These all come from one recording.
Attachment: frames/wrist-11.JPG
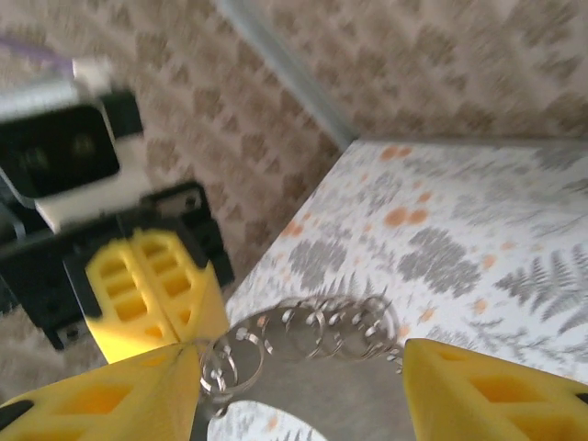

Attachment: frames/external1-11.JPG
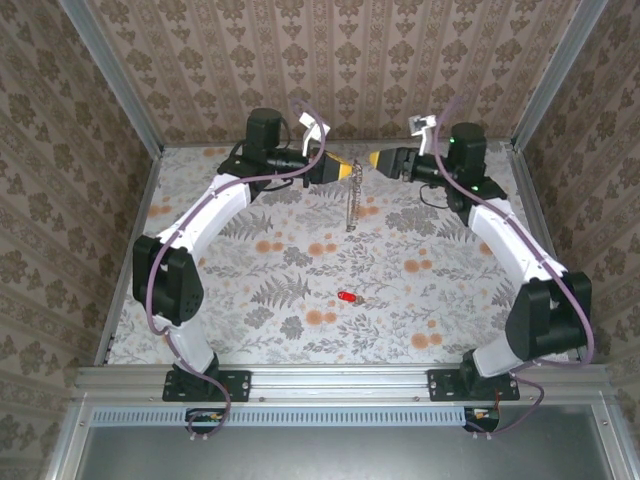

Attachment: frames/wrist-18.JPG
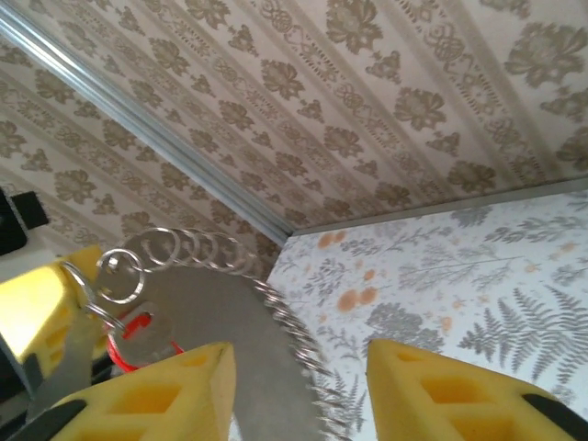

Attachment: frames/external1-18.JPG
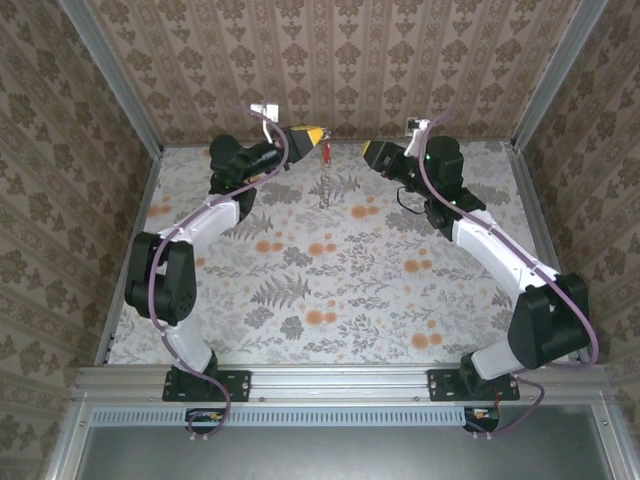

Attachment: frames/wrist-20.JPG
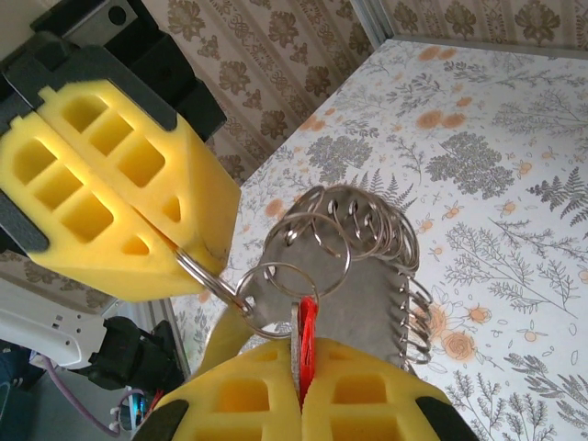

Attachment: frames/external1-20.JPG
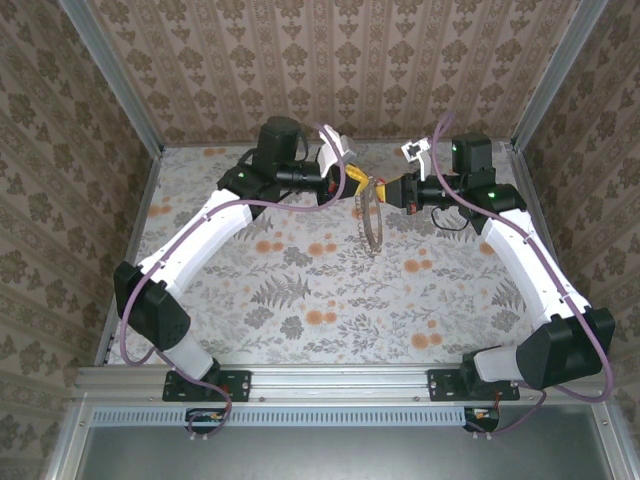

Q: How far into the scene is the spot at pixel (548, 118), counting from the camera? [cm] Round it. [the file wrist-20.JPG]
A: Maybe 45 cm.
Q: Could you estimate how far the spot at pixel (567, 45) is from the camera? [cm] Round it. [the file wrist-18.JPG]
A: The camera is 33 cm from the spot at pixel (567, 45).
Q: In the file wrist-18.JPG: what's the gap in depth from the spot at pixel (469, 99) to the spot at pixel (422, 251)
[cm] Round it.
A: My estimate is 11 cm.
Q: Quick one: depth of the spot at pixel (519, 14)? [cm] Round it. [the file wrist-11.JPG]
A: I'd estimate 39 cm.
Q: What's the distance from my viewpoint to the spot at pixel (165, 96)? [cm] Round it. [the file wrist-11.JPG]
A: The spot at pixel (165, 96) sits about 70 cm away.
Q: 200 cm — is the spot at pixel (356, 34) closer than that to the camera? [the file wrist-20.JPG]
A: yes
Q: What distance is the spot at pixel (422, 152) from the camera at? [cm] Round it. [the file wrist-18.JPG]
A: Estimated at 51 cm.
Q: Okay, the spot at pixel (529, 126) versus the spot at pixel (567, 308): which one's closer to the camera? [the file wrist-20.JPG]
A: That would be the spot at pixel (567, 308).
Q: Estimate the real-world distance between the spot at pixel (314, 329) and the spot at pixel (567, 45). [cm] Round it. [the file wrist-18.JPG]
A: The distance is about 49 cm.
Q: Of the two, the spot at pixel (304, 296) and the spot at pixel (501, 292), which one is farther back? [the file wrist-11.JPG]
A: The farther one is the spot at pixel (304, 296).
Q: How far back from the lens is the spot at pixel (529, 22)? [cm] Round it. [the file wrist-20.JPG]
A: It's 53 cm away.
